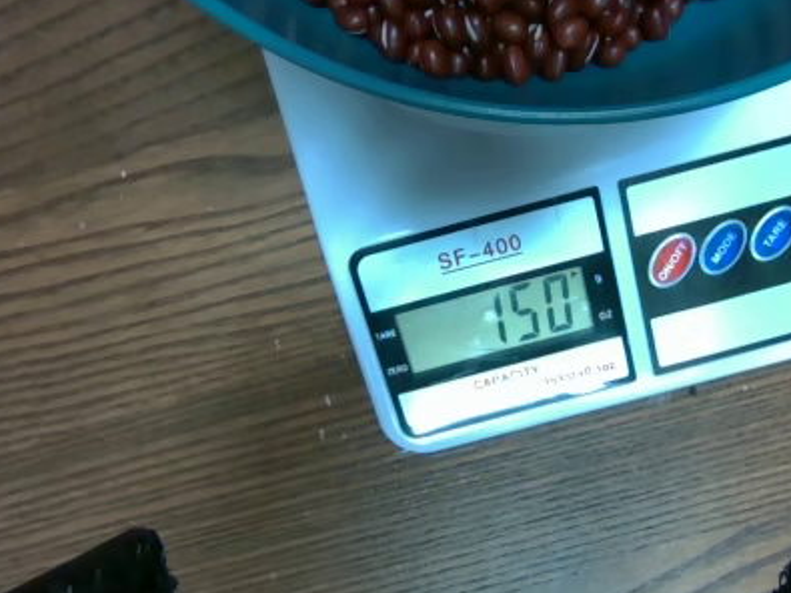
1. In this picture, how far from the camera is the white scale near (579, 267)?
17.6 cm
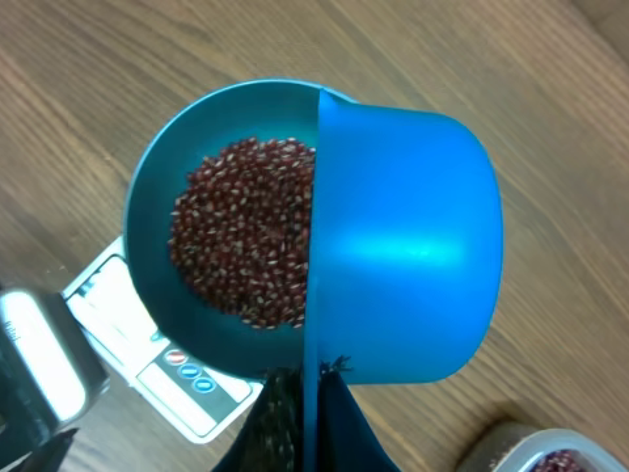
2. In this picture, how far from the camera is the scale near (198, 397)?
30.9 cm
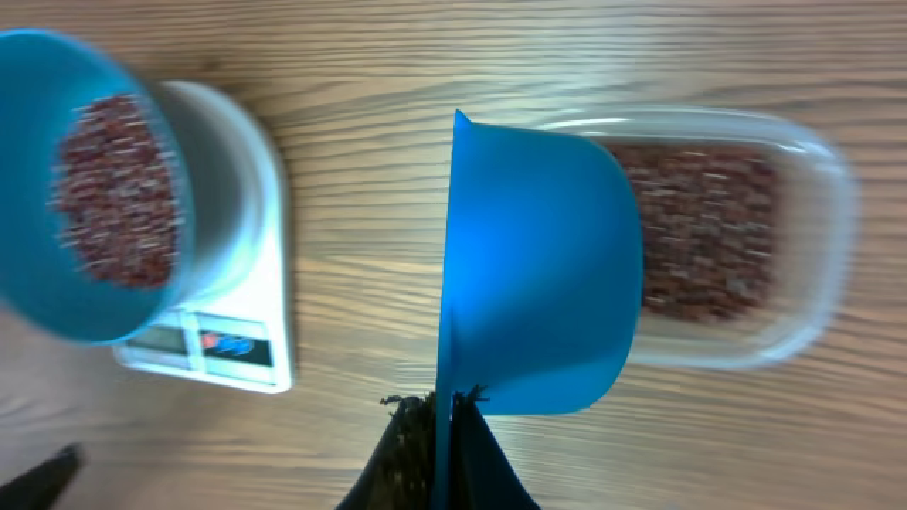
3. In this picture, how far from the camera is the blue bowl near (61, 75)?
26.7 cm
